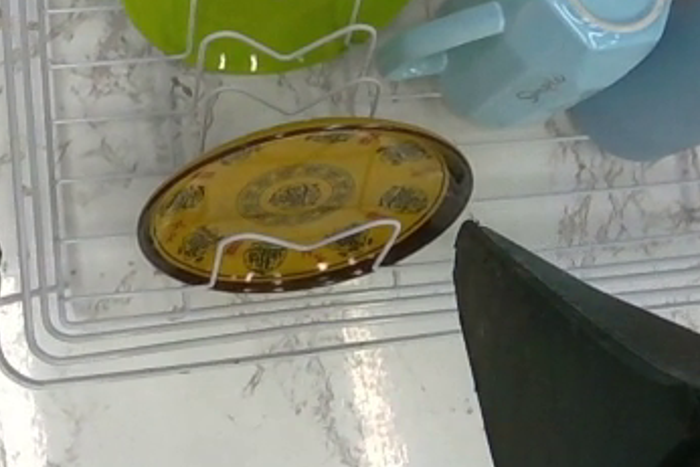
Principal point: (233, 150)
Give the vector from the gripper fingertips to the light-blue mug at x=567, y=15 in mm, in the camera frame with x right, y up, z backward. (138, 74, -173)
